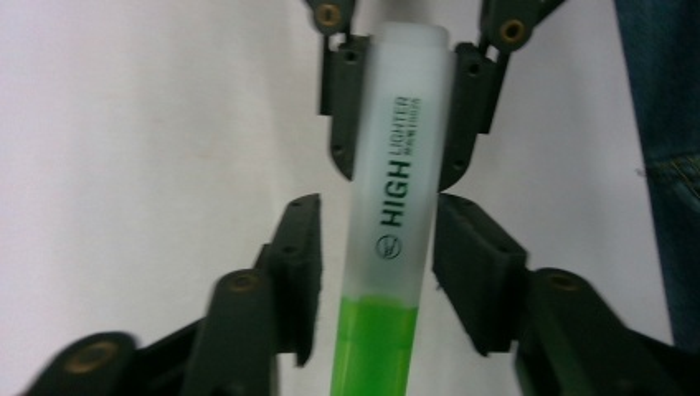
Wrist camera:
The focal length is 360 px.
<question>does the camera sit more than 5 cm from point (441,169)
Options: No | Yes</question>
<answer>Yes</answer>
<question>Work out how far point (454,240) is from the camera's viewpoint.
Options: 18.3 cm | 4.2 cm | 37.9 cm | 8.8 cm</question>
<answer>8.8 cm</answer>
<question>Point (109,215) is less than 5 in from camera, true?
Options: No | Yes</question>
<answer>No</answer>
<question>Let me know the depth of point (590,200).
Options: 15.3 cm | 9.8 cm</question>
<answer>15.3 cm</answer>
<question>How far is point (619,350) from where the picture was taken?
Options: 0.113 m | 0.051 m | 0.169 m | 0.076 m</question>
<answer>0.051 m</answer>
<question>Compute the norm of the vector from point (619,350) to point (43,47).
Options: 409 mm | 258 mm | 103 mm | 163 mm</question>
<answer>258 mm</answer>
